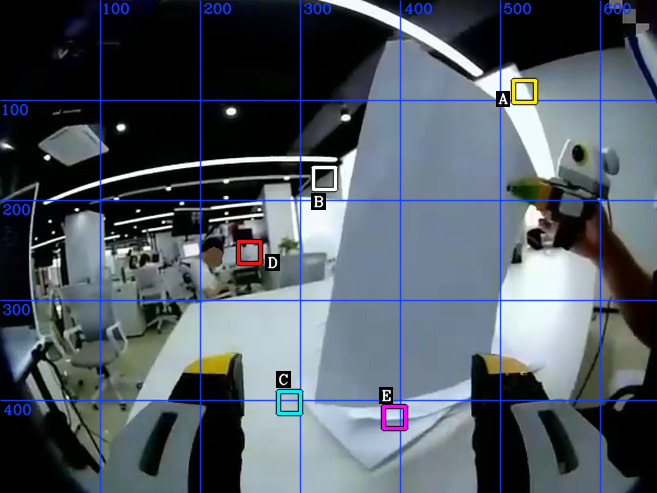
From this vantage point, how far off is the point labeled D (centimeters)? About 377.1 centimeters.
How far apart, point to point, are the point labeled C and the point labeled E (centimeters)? About 15.5 centimeters.
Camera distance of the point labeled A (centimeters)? About 142.3 centimeters.
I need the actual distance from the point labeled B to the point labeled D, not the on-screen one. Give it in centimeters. About 296.0 centimeters.
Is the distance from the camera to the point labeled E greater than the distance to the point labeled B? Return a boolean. False
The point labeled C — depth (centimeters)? About 29.2 centimeters.
